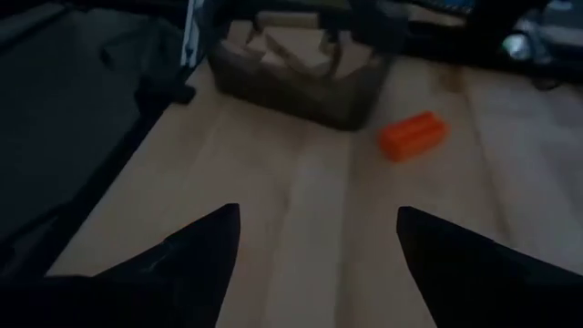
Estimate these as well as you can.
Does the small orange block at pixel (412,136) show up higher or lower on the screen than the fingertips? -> higher
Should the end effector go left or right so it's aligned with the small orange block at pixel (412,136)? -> right
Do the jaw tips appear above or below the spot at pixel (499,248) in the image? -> above
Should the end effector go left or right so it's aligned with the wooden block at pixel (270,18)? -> left
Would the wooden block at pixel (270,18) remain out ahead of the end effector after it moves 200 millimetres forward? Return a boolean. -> true
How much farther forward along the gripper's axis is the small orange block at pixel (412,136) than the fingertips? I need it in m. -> roughly 0.18 metres
